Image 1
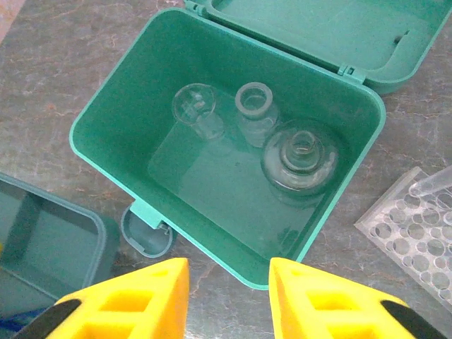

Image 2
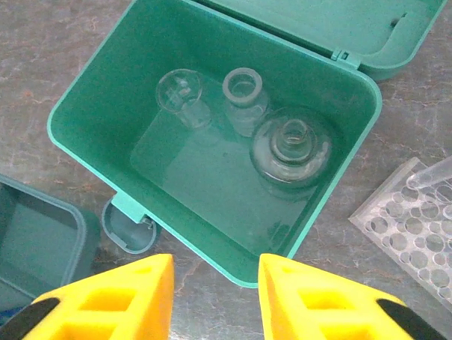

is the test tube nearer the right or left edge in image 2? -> Right.
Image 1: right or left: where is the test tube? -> Right.
